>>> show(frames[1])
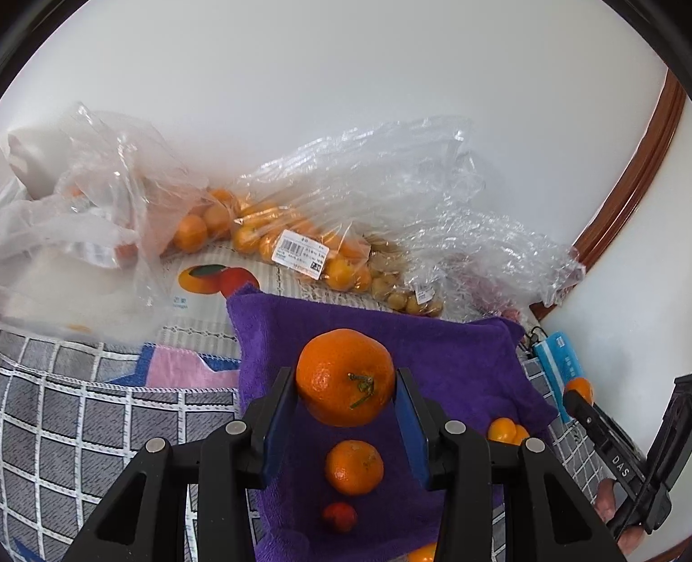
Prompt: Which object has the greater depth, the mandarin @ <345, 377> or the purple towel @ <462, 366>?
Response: That would be the purple towel.

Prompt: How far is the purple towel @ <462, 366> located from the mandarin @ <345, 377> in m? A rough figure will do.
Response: Roughly 0.26m in a straight line.

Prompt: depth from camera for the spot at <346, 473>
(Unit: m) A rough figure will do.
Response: Approximately 0.15m.

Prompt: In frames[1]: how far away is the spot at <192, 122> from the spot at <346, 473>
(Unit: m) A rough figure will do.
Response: Around 0.38m, point to point.

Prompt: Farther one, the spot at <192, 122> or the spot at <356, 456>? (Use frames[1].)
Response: The spot at <192, 122>, it's more distant.

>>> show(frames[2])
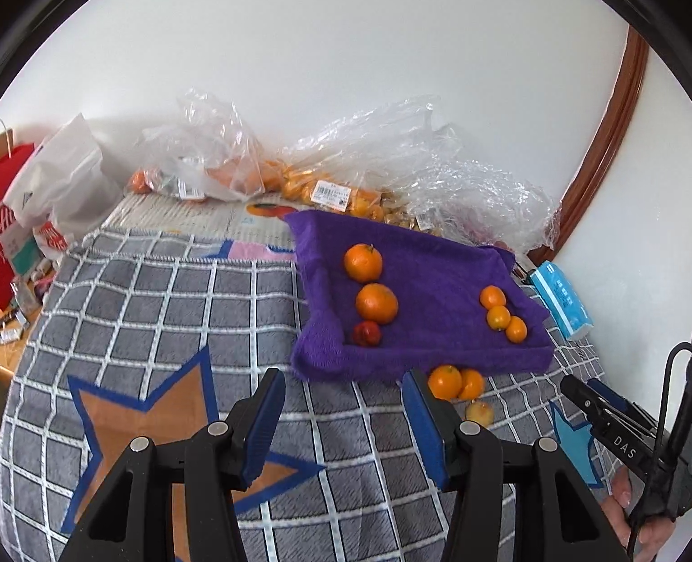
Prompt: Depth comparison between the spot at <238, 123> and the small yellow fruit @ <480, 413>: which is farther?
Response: I think the spot at <238, 123>.

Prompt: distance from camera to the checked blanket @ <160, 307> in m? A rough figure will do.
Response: It's roughly 0.21m from the lens.

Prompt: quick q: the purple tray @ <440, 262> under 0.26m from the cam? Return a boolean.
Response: False

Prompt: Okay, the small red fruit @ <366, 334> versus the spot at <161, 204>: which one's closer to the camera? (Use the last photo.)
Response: The small red fruit @ <366, 334>.

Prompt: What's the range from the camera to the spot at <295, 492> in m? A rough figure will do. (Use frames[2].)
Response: Approximately 0.14m.

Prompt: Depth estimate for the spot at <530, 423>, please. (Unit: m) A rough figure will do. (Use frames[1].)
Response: The depth is 0.26m.

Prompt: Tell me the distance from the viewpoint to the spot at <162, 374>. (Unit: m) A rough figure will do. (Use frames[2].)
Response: The depth is 0.16m.

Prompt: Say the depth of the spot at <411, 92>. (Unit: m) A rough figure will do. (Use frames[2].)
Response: The spot at <411, 92> sits about 0.40m away.

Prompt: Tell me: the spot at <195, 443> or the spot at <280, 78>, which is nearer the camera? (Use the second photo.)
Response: That would be the spot at <195, 443>.

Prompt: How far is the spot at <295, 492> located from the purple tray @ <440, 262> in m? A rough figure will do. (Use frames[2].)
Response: roughly 0.36m

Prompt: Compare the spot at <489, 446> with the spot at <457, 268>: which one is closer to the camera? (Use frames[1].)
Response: The spot at <489, 446> is the nearer one.

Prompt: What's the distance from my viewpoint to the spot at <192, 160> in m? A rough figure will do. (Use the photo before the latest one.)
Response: Looks like 0.29m.

